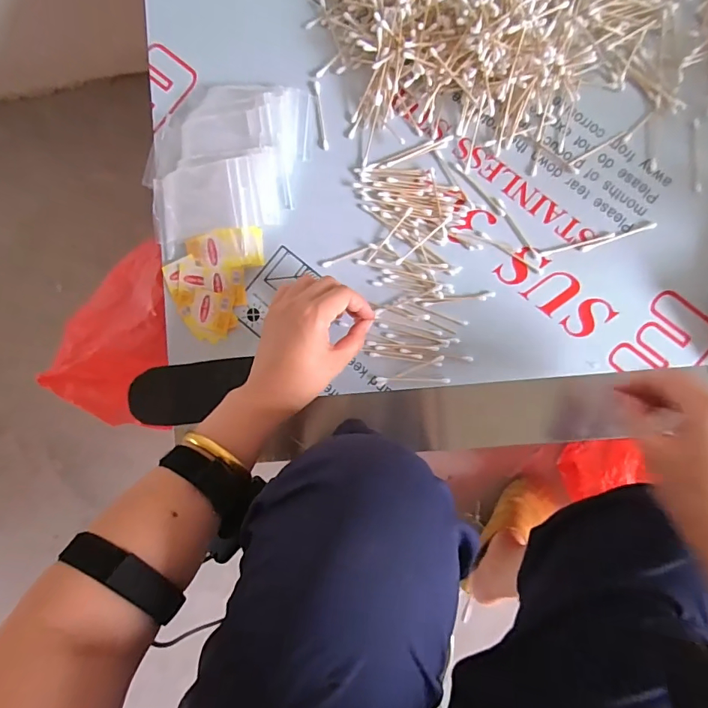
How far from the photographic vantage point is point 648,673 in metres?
0.333

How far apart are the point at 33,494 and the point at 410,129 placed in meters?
1.345

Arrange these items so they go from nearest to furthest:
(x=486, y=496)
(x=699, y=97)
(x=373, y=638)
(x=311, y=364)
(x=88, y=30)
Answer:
(x=373, y=638)
(x=311, y=364)
(x=699, y=97)
(x=486, y=496)
(x=88, y=30)

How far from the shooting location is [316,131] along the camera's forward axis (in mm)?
472

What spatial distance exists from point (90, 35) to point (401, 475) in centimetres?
154.5

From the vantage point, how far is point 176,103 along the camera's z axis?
49.3 cm

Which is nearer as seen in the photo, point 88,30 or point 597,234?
point 597,234

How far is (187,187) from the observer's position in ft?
1.515

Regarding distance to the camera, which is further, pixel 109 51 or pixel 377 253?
pixel 109 51

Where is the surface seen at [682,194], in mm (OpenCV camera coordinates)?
(318, -154, 428)

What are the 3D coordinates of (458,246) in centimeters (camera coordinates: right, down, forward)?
(10.5, -10.8, 44.4)

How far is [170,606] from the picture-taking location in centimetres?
31.0

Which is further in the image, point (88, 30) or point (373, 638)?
point (88, 30)

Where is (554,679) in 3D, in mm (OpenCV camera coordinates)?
(167, 271, 368)

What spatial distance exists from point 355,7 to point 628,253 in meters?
0.377

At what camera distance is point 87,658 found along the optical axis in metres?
0.244

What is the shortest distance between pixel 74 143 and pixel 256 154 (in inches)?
34.39

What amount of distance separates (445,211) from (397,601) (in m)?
0.353

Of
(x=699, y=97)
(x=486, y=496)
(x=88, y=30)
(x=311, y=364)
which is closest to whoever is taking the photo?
(x=311, y=364)

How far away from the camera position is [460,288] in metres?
0.440

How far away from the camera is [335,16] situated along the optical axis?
0.473m

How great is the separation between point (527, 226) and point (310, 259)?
22.1 centimetres

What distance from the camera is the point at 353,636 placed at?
223mm
